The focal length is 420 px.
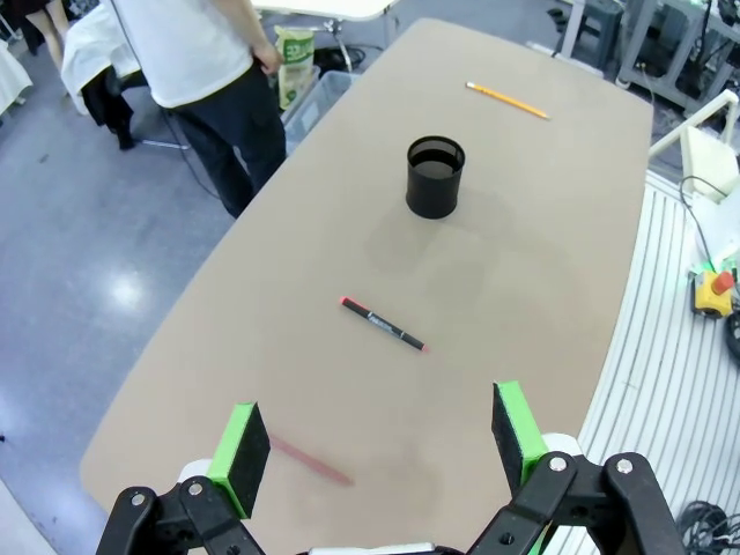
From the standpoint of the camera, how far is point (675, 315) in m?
0.691

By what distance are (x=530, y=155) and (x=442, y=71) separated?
0.277m

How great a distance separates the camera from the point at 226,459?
112mm

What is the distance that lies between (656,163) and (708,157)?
3.602 ft

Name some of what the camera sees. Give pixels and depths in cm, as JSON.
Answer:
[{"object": "reddish pencil", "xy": [311, 460], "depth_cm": 50.0}, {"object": "yellow box", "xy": [711, 291], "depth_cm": 63.8}, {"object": "holder", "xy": [436, 177], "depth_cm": 56.0}]

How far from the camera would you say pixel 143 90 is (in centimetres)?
228.6

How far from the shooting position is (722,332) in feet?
2.179

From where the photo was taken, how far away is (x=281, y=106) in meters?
1.880

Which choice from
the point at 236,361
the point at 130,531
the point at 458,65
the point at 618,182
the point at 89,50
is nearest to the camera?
the point at 130,531

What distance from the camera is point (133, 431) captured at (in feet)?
1.706

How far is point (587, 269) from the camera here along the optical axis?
59.3 centimetres

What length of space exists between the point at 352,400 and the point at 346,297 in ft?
0.475

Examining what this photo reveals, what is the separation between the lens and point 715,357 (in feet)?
2.116

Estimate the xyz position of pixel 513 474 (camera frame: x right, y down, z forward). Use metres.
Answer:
(0.041, 0.055, 0.109)

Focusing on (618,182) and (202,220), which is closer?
(618,182)

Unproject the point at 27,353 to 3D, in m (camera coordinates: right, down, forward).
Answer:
(-1.729, 0.336, 1.569)

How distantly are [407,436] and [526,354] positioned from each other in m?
0.197
